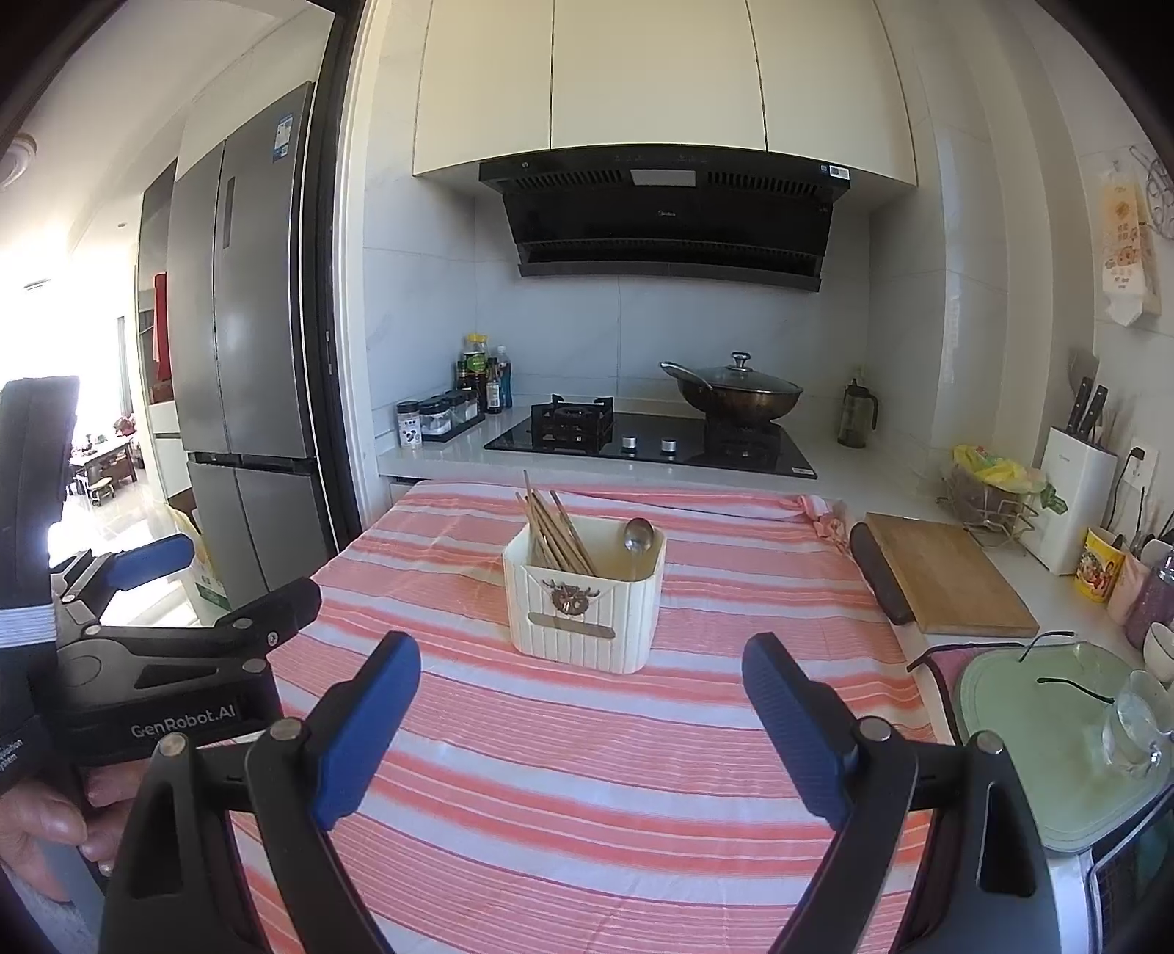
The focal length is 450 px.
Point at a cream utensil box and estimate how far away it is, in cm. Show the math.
Position in the image: (564, 617)
Opposite edges: (504, 582), (660, 602)
Size in the image = √((660 - 504)² + (602 - 582)²) = 157 px
True size ≈ 16.2 cm
Depth = focal length × true size / size in the image = 450 × 16.2 / 157 = 46.4 cm
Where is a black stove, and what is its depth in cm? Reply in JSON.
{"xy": [560, 425], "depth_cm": 112.4}
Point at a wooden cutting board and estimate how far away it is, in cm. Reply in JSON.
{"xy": [955, 591], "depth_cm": 44.1}
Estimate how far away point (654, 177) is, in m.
0.875
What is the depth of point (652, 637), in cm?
49.7
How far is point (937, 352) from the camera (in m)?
0.697
